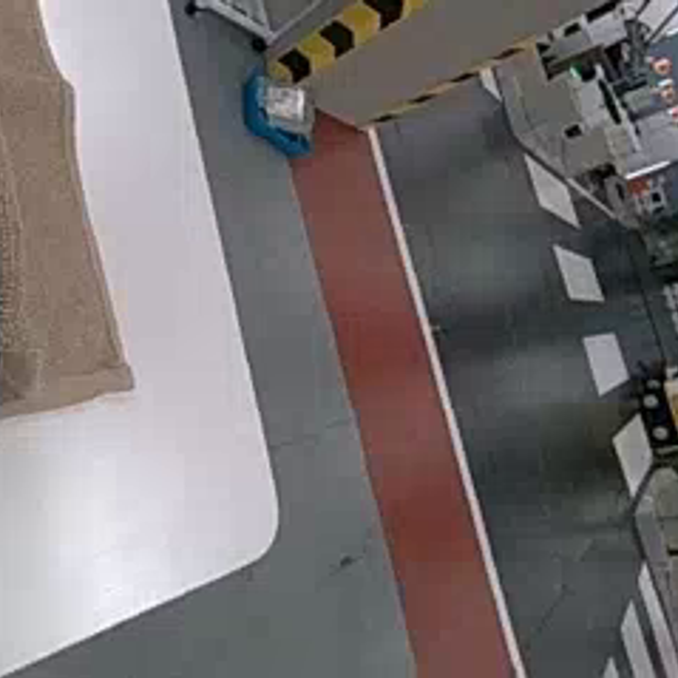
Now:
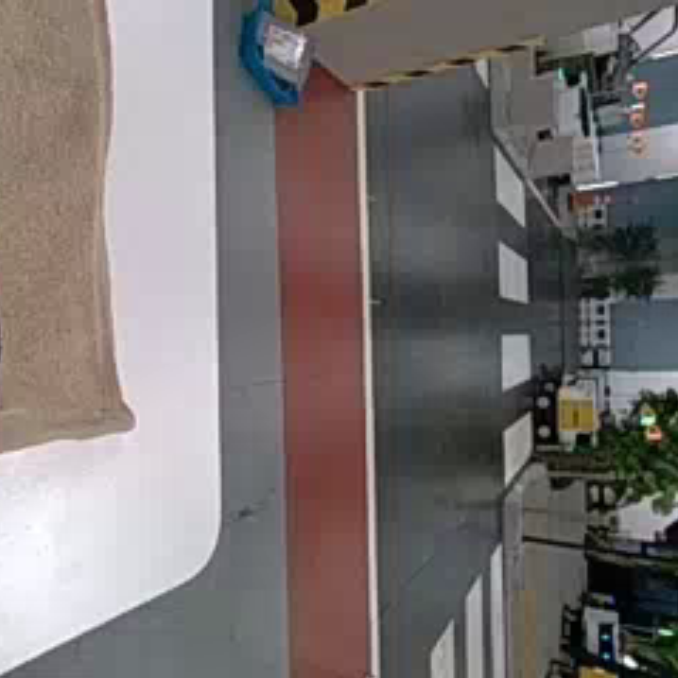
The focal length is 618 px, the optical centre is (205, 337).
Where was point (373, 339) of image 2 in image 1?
[442, 366]
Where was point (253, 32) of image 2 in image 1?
[254, 98]
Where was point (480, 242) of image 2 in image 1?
[534, 250]
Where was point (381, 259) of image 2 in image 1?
[432, 287]
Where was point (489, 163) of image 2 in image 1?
[522, 172]
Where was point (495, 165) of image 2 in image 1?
[529, 173]
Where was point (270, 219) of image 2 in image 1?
[308, 266]
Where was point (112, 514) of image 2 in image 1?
[156, 504]
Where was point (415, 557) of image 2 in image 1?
[547, 590]
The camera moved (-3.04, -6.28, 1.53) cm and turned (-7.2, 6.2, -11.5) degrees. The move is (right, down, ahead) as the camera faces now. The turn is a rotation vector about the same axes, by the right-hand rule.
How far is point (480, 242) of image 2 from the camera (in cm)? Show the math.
In image 1: (534, 250)
Lens distortion: small
Without the rotation = (534, 250) rotated by (7.2, -6.2, 11.5) degrees = (476, 235)
Disparity in y = 235 - 242 = -7 px, too small to triangulate
Estimated depth ≈ 537.9 cm
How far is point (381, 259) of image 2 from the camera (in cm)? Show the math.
In image 1: (432, 287)
Lens distortion: small
Without the rotation = (432, 287) rotated by (7.2, -6.2, 11.5) degrees = (374, 250)
Disparity in y = 250 - 259 = -9 px, too small to triangulate
Estimated depth ≈ 319.3 cm
